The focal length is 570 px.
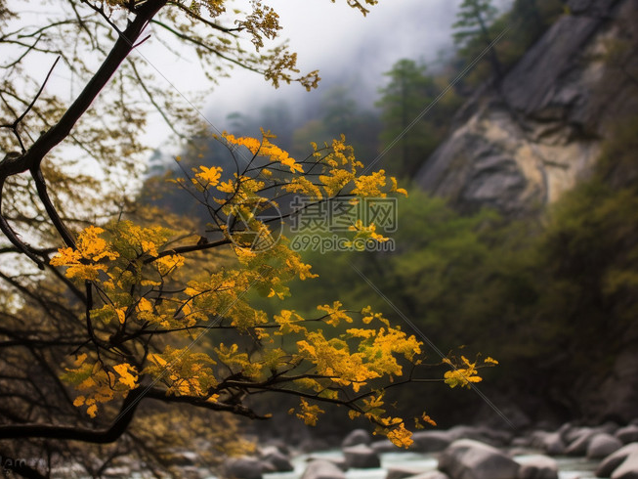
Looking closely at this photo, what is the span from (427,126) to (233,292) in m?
31.4

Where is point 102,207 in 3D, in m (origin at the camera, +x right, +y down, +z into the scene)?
(-1.66, -0.24, 4.37)

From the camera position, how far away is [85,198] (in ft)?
14.0

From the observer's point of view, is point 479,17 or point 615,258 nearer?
point 615,258

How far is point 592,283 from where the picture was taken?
18.8 m

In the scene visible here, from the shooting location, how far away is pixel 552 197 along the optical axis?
22.8 m

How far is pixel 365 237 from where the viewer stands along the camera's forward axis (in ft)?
6.73

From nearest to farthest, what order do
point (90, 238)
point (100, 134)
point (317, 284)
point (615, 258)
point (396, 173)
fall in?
point (90, 238), point (100, 134), point (615, 258), point (317, 284), point (396, 173)

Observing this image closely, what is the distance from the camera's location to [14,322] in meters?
5.29

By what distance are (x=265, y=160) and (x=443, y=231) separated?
1950 centimetres

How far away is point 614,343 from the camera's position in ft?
58.2

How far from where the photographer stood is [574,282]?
61.8 feet

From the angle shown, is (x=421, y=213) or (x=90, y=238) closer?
(x=90, y=238)

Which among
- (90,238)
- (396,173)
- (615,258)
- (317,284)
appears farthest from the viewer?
(396,173)

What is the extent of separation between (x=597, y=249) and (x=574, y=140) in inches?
257

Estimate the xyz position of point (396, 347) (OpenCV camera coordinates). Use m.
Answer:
(0.27, 0.38, 2.04)

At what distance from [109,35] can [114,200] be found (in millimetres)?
1195

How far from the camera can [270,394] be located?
18502mm

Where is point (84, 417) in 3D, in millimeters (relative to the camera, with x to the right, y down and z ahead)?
(-1826, 1387, 4474)

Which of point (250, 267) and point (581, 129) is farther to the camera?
point (581, 129)

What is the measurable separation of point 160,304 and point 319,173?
0.75 m

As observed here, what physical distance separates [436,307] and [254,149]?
776 inches

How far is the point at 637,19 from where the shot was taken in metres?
21.9
